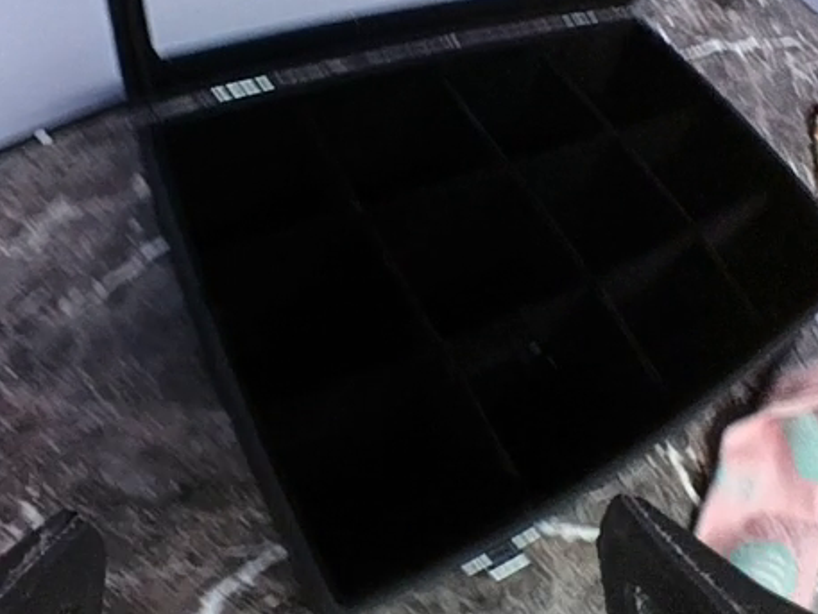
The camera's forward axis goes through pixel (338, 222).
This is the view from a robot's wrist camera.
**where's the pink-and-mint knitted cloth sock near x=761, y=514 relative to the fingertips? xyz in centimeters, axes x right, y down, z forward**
(22.2, 10.1, 15.5)

